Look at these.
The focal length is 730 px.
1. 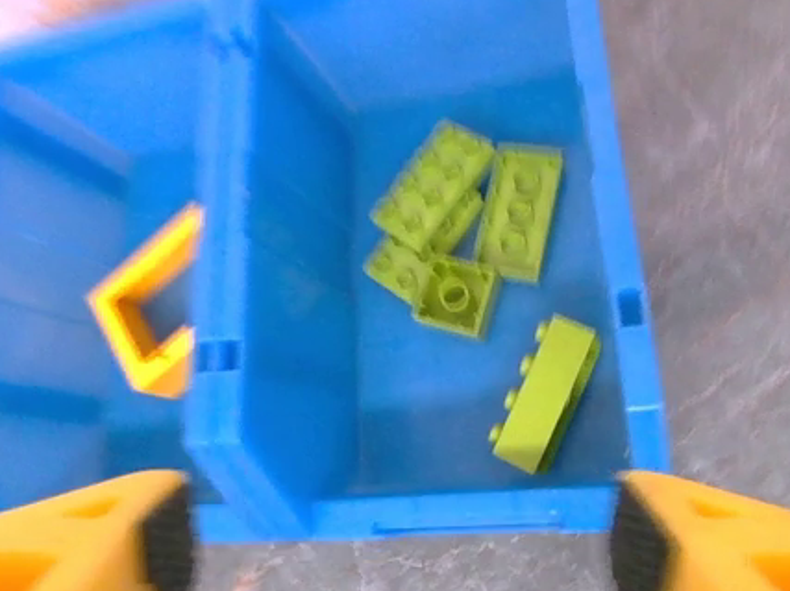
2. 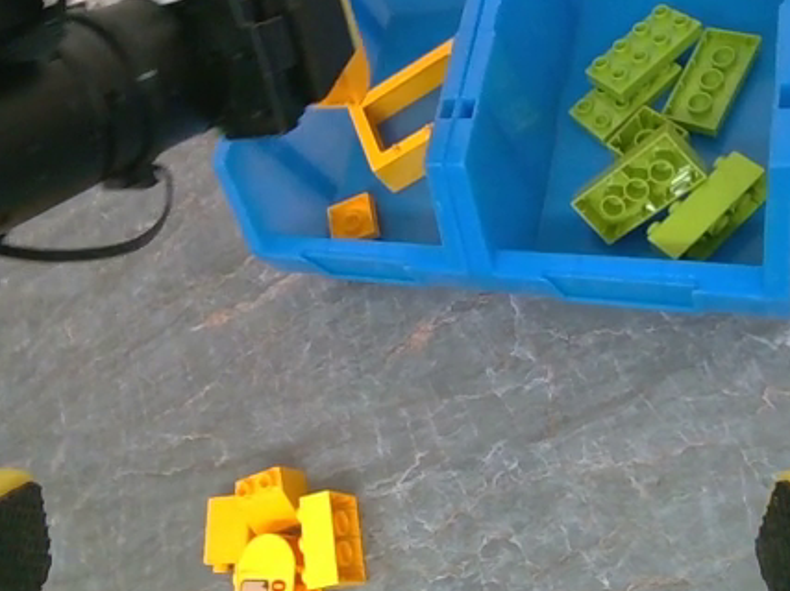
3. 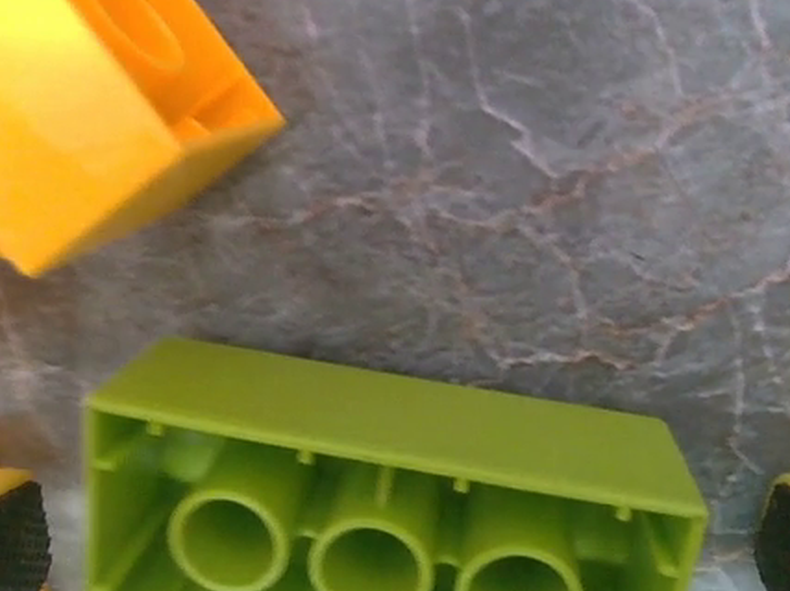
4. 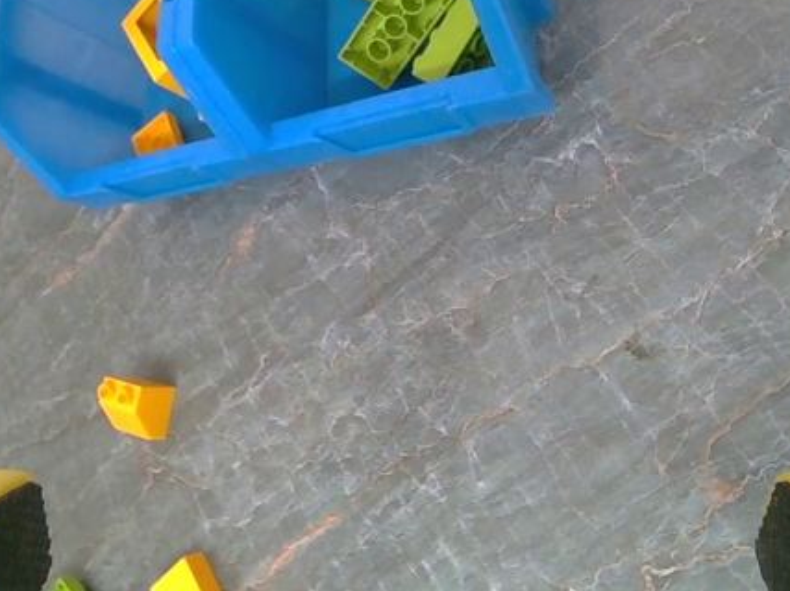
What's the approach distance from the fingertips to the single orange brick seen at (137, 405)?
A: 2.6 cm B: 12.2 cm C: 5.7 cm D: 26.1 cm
D

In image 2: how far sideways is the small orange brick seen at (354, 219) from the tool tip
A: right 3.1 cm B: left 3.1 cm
B

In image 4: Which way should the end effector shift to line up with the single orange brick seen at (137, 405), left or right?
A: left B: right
A

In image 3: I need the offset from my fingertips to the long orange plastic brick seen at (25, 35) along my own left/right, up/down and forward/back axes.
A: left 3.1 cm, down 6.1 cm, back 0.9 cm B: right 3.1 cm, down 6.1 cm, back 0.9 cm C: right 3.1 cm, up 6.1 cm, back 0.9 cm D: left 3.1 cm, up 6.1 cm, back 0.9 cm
D

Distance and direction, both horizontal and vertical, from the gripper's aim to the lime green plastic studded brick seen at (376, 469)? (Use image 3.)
Left 0.3 cm, up 1.1 cm.

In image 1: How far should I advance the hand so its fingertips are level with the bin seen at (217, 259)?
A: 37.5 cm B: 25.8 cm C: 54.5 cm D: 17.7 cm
D

